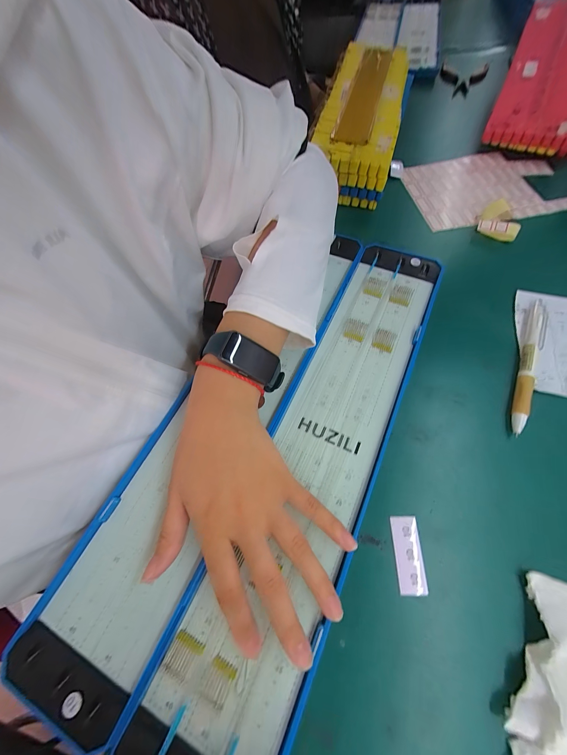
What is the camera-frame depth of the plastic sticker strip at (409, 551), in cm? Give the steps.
Edges: (403, 516), (414, 597)
Real size across the line of sight ≈ 5.7 cm
Size in the image = √((414 - 403)² + (597 - 516)²) = 82 px
Focal length ≈ 270 px
Depth = focal length · real size / size in the image = 270 · 5.7 / 82 = 18.8 cm
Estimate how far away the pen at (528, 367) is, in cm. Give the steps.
Edges: (538, 300), (515, 436)
Real size across the line of sight ≈ 12.2 cm
Size in the image = √((538 - 515)² + (436 - 300)²) = 138 px
Depth = focal length · real size / size in the image = 270 · 12.2 / 138 = 23.9 cm
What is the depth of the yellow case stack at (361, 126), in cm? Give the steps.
Edges: (379, 48), (340, 205)
Real size across the line of sight ≈ 23.3 cm
Size in the image = √((379 - 340)² + (205 - 48)²) = 162 px
Depth = focal length · real size / size in the image = 270 · 23.3 / 162 = 38.8 cm
